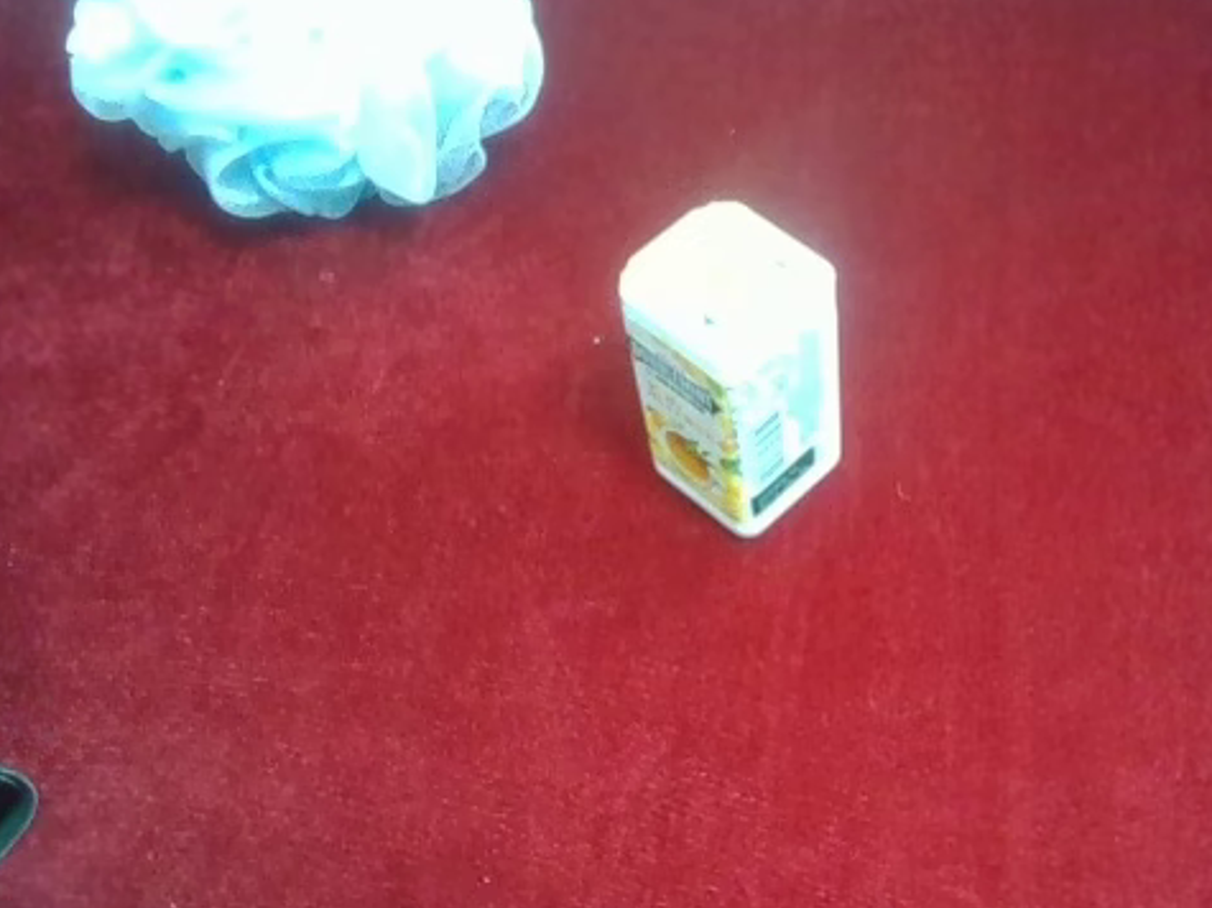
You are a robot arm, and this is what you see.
> how wide would u say the box at [725, 299] is
Use millimeters. Answer in JSON.
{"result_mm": 52}
> Give me the depth of the box at [725, 299]. Use millimeters. Answer in JSON.
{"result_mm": 379}
> how long is the thing, the box at [725, 299]
Use millimeters. Answer in JSON.
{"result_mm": 88}
